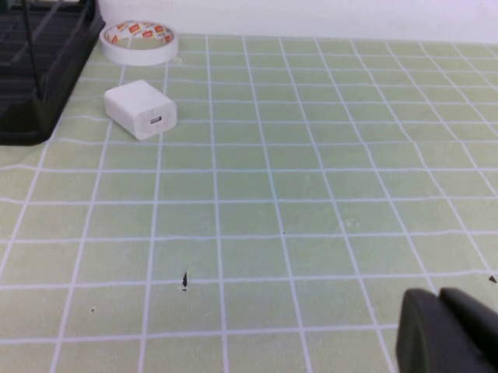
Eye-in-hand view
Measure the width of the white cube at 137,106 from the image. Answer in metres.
about 0.061 metres
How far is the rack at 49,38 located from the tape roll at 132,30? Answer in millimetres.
about 121 millimetres
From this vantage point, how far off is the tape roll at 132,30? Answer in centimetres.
about 60.6 centimetres
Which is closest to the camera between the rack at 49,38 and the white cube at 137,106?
the white cube
